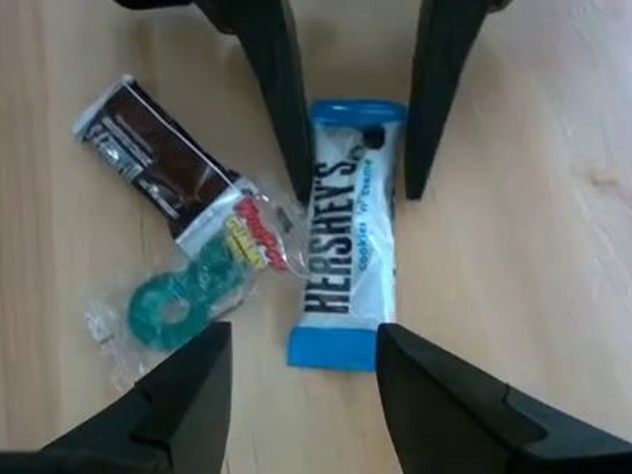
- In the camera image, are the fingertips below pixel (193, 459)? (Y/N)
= N
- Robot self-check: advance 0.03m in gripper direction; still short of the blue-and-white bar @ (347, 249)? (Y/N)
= Y
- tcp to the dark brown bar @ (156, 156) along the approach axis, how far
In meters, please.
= 0.076
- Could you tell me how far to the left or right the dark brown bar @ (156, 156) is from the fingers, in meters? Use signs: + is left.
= 0.049
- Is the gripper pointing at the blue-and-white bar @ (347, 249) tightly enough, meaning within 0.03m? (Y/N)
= Y
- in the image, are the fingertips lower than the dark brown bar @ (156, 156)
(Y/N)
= Y
